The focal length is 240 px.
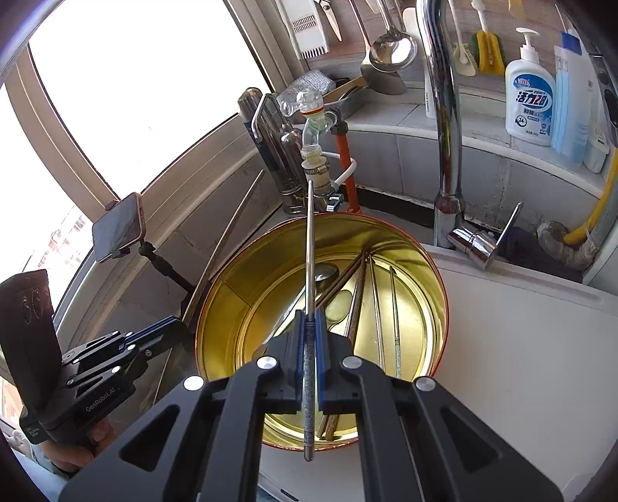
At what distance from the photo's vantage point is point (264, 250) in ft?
1.077

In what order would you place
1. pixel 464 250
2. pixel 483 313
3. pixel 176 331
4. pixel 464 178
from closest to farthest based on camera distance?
pixel 176 331 → pixel 483 313 → pixel 464 250 → pixel 464 178

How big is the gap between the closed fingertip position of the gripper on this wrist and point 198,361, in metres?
0.172

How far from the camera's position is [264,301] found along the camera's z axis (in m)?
0.349

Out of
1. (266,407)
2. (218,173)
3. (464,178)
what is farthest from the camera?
(218,173)

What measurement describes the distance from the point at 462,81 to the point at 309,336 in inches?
19.65

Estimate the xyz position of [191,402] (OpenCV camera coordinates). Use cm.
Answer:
(-3.7, 4.5, 5.6)

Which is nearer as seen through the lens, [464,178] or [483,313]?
[483,313]

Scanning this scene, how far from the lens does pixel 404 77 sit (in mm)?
351

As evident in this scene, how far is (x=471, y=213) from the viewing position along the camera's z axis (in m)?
0.358

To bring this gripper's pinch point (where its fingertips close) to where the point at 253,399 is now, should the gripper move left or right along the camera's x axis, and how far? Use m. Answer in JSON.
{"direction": "left", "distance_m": 0.019}

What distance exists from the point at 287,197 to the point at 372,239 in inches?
10.43

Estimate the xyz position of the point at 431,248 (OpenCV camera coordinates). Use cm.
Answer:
(17.3, -1.2, 31.2)

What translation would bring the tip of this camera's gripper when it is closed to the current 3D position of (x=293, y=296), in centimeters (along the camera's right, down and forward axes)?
(-2.7, 2.1, 20.8)

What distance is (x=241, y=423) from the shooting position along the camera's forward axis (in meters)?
0.050

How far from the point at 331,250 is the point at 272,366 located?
0.285 metres

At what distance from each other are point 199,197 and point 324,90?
0.369 meters

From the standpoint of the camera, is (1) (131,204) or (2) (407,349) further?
(1) (131,204)

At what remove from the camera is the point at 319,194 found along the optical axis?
285 millimetres

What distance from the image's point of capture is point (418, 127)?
0.326 meters

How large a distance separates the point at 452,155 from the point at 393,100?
1.017 feet

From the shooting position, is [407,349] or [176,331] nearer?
[176,331]

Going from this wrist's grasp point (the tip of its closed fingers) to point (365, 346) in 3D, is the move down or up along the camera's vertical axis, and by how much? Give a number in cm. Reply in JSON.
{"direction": "down", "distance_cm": 6.7}

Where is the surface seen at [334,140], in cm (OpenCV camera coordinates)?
(4.8, -24.9, 46.2)

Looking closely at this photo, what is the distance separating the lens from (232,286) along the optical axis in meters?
0.315

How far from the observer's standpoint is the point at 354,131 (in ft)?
1.342

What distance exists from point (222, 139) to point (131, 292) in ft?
1.267
